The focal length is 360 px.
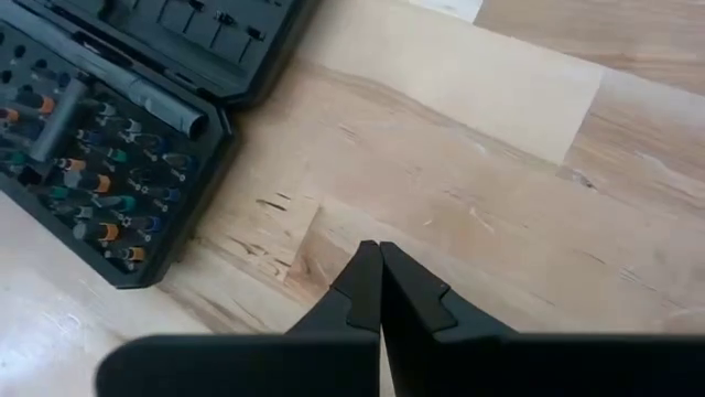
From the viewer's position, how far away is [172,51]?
16.8 centimetres

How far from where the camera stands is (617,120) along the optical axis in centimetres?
12.3

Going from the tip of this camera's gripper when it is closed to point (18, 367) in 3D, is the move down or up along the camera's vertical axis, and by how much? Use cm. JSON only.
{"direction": "down", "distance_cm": 7.2}

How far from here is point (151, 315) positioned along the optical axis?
0.561ft

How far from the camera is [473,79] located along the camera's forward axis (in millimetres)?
139

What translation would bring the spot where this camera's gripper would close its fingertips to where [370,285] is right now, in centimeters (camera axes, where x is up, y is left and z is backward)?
(0.1, 0.7, 3.5)

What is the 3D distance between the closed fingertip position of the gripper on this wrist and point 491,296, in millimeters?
48

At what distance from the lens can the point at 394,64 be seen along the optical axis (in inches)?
5.85

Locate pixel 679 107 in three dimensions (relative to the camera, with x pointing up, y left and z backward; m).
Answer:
(0.031, -0.110, -0.119)

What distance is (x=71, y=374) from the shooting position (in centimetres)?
18.1

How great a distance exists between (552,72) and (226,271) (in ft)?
0.513

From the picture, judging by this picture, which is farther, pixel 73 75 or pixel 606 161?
pixel 73 75

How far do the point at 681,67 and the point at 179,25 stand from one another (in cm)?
20.4

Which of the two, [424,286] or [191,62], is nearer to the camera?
[424,286]

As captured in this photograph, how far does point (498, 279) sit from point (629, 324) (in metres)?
0.042

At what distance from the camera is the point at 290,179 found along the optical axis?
0.157 m

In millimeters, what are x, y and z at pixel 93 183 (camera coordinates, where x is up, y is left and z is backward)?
(8, 119, -162)

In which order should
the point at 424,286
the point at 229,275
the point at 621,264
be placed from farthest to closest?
1. the point at 229,275
2. the point at 621,264
3. the point at 424,286

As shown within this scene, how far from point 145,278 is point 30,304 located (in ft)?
0.320

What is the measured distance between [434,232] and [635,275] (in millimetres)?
67

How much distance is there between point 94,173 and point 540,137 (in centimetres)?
19.1

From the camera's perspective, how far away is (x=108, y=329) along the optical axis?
177 millimetres

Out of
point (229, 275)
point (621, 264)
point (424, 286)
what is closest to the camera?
point (424, 286)

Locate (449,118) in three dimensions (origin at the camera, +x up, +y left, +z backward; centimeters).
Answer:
(3.2, -3.8, -14.0)

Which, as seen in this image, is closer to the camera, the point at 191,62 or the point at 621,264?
the point at 621,264

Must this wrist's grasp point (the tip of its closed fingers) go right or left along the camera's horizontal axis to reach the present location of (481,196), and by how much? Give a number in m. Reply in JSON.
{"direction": "right", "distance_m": 0.038}

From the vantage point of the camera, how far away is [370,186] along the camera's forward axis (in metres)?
0.146
